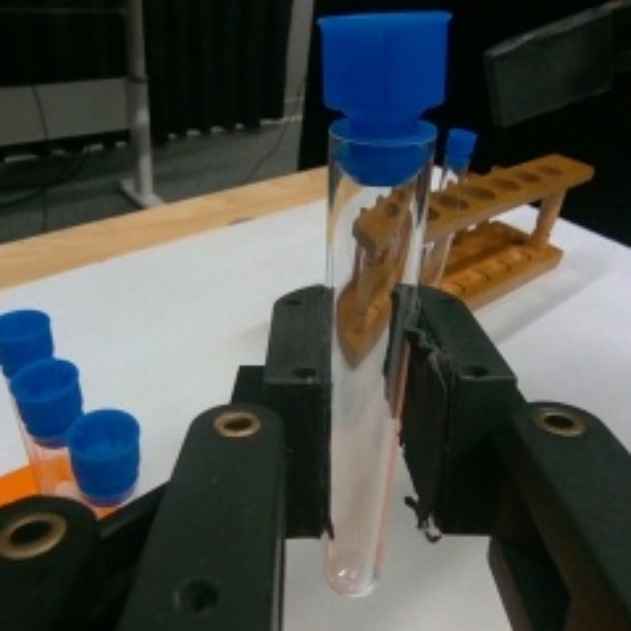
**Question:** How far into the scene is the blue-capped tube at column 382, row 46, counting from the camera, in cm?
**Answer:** 5.8 cm.

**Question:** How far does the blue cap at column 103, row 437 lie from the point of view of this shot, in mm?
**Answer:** 132 mm.

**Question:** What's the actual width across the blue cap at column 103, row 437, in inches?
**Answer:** 0.6 in.

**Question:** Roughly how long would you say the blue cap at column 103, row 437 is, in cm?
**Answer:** 2.2 cm.

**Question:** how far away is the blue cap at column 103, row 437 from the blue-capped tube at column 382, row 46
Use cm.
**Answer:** 10.8 cm.

